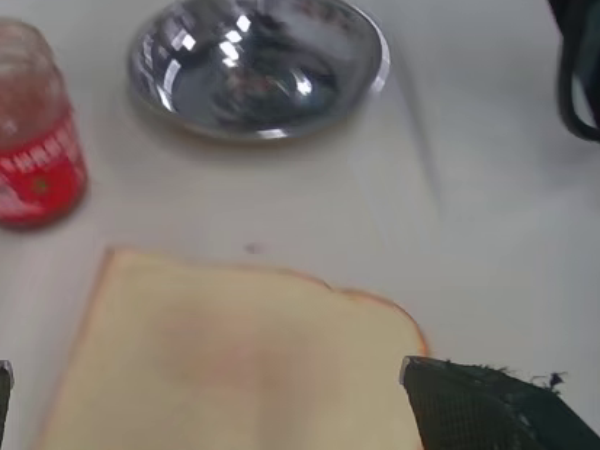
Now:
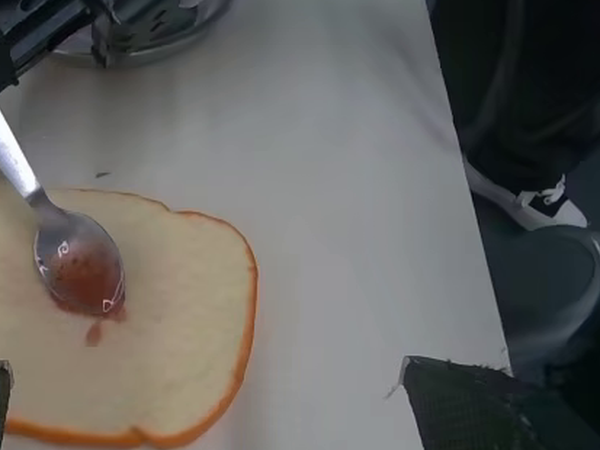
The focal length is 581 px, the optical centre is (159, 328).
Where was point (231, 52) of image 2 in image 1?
[374, 127]
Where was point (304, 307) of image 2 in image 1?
hidden
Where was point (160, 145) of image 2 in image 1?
[310, 220]
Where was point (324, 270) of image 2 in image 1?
[494, 352]
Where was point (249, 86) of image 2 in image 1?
[395, 160]
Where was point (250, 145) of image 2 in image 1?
[402, 220]
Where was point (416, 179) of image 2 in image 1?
[584, 256]
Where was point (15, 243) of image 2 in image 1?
[179, 318]
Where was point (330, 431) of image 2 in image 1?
out of view
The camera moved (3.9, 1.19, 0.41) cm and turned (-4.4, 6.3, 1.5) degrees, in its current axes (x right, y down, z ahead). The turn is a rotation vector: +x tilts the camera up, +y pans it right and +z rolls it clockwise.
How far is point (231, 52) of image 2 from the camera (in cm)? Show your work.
Match in image 1: (374, 127)
Lens distortion: small
With the camera's turn undone = (374, 127) rotated by (4.4, -6.3, -1.5) degrees = (303, 79)
Shift in x = 303 − 231 = 72 px
Pixels from centre = 303 − 159 = 144 px
Depth = (focal length × move right − pixels from centre × move ahead) / shift = (581 × 3.9 − 144 × 0.41) / 72 = (2265.9 − 59.04) / 72 = 2206.86 / 72 = 30.7 cm
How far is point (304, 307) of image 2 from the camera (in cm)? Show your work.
Match in image 1: hidden, so can't triangulate
Depth ≈ 22.7 cm
